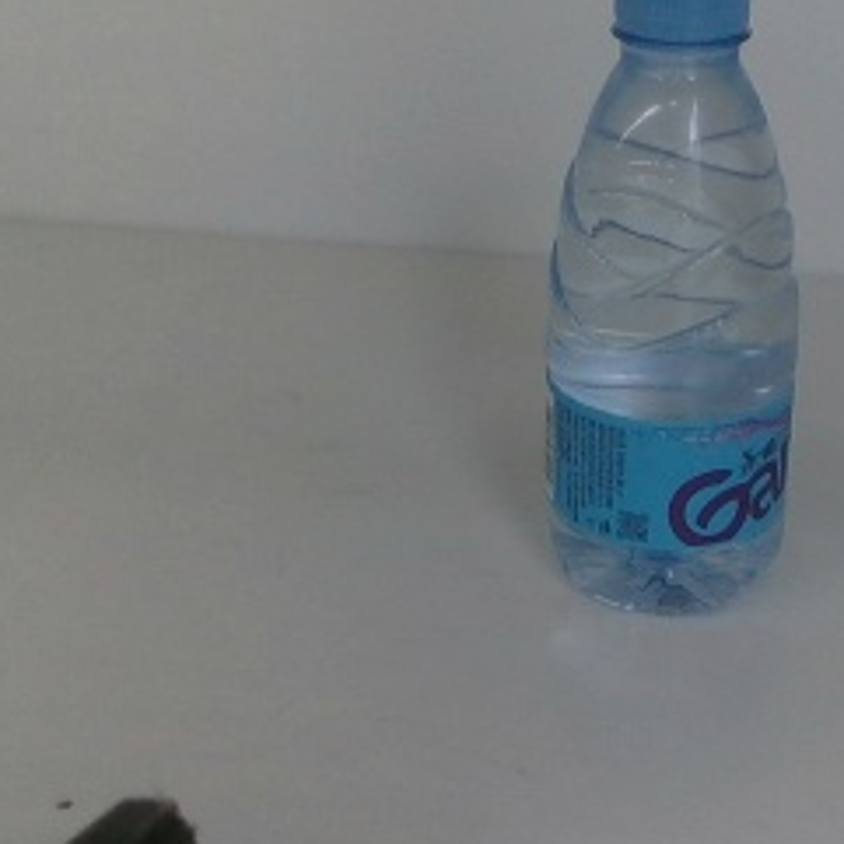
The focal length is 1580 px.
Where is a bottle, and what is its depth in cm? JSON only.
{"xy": [674, 341], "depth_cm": 38.3}
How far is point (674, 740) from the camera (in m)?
0.383
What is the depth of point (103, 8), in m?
0.621
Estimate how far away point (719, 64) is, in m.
0.365
